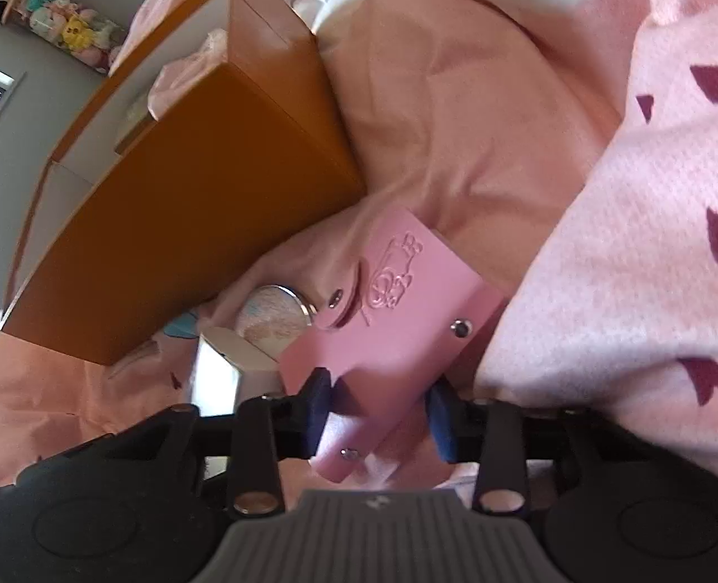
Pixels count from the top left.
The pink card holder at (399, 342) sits 5.2 in from the camera.
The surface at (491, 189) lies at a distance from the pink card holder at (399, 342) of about 3.3 in.
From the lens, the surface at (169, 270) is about 9.6 in away.
